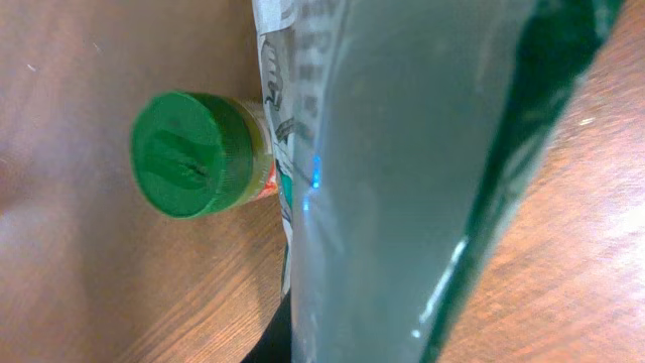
> Of point [525, 66] and point [241, 281], which one is farther from the camera?
point [241, 281]
> Could you estimate how much farther point [24, 324] is from the camera than point [472, 316] in metres? Round it.
0.21
> Now find how far point [24, 324] is from point [525, 66]. Give it in metres. Round it.
0.59
> How far is point [131, 283] from me, looking through this camera in metres? Round it.
0.32
> Camera distance of point [487, 247] in metres? Round it.
0.19
> Tell me how far into the scene point [66, 32] sits, measured from the camera. Give it in metres. Round it.
0.31
> dist point [241, 281] to point [66, 32] in metres? Round it.
0.29
> Length of the straight line joining point [472, 316] and point [487, 247] in metres? Round it.
0.04
